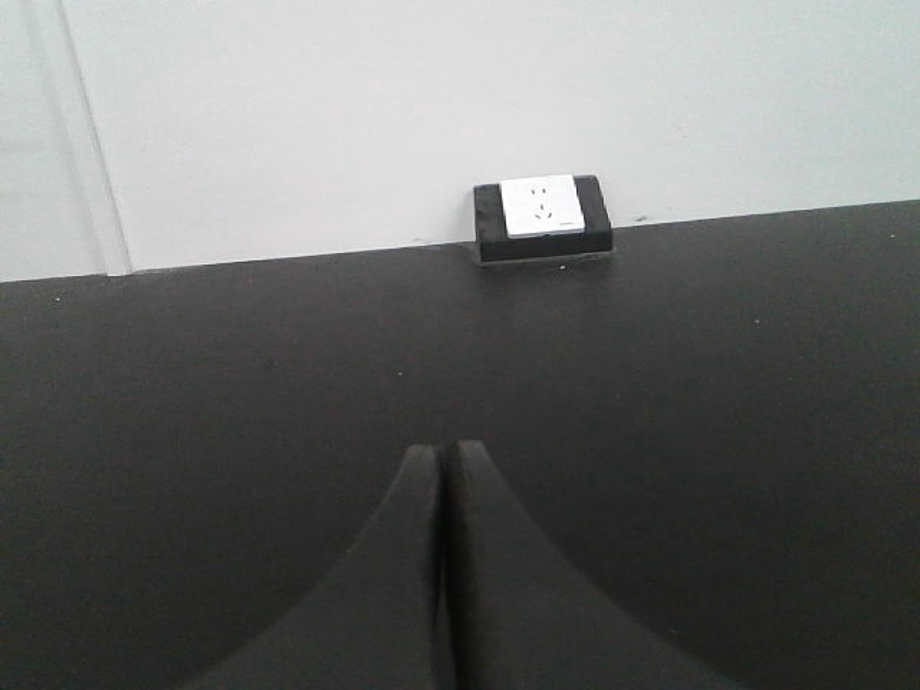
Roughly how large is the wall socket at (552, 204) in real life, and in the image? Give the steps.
Physical span ≈ 8.4 cm
Endpoints: (505, 209), (579, 202)
Span in pixels = √((579 − 505)² + (209 − 202)²) = 74 px
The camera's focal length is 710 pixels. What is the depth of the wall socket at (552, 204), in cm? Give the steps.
Depth = focal length × physical span ÷ span in pixels = 710 × 8.4 ÷ 74 = 80.6 cm
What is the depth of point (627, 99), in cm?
81.0
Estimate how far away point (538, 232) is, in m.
0.776
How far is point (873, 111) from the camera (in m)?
0.823
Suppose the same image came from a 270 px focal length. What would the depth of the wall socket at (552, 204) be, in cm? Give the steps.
Depth = focal length × physical span ÷ span in pixels = 270 × 8.4 ÷ 74 = 30.6 cm
